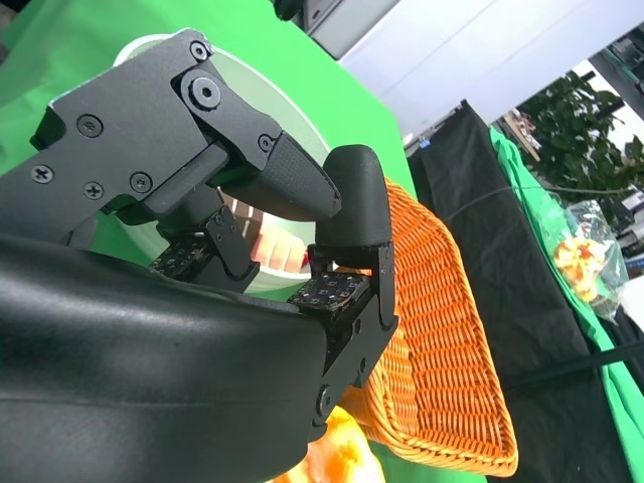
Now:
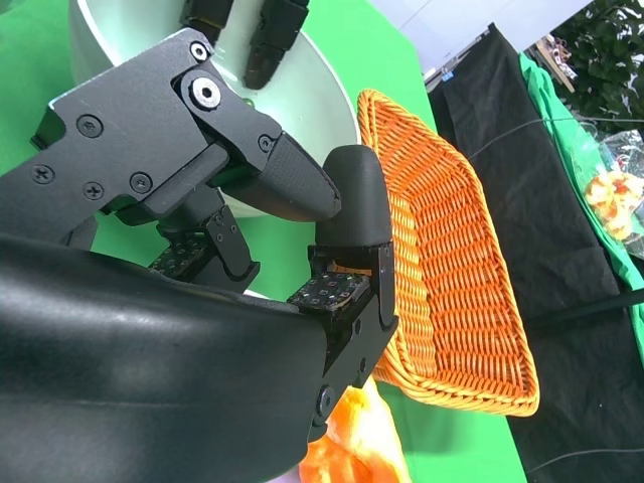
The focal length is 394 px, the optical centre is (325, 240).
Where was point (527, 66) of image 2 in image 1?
[497, 139]
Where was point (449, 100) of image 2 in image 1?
[426, 165]
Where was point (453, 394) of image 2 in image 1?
[436, 453]
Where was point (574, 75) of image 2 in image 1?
[538, 146]
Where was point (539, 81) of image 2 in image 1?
[508, 152]
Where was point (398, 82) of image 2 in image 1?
[381, 150]
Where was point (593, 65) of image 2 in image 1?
[555, 137]
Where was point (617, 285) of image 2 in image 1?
[586, 346]
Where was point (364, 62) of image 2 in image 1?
[351, 132]
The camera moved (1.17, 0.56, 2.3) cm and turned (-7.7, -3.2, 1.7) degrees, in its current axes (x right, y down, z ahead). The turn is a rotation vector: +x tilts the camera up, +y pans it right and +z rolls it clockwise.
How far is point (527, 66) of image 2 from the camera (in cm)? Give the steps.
Same point in image 1: (497, 139)
Lens distortion: small
Corrected for the turn = (497, 139) rotated by (7.7, 3.2, -1.7) degrees = (529, 71)
Shift in y = 71 − 66 = 5 px, too small to triangulate
Depth by eye ≈ 102.4 cm
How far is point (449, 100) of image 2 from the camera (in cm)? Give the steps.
Same point in image 1: (426, 165)
Lens distortion: small
Corrected for the turn = (426, 165) rotated by (7.7, 3.2, -1.7) degrees = (451, 103)
Shift in y = 103 − 100 = 3 px, too small to triangulate
Depth by eye ≈ 108.7 cm
